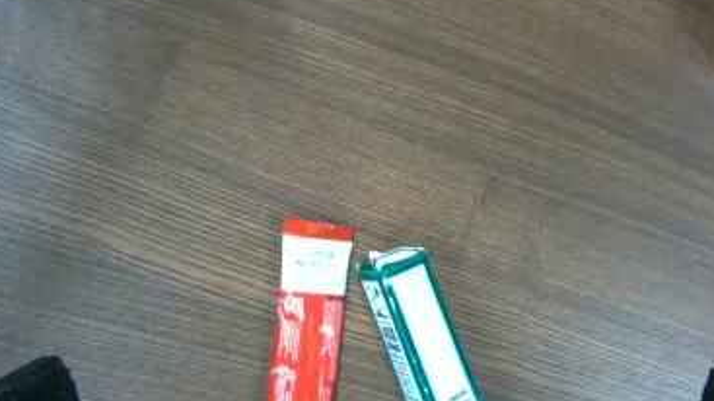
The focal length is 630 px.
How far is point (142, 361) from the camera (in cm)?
26.8
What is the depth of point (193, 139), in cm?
28.8
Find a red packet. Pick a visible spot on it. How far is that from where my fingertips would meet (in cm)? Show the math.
Where the fingertips would meet: at (388, 390), depth ≈ 9.5 cm
Red packet: at (318, 244), depth ≈ 28.9 cm
Ahead = object depth − fingertip depth = 28.9 − 9.5 = 19.4 cm
Right of the fingertips ≈ -3.4 cm
Down from the fingertips ≈ 0.1 cm
Straight-line distance = √(ahead² + right² + down²) = √(19.4² + (-3.4)² + 0.1²) = 19.7 cm
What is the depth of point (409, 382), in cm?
28.0
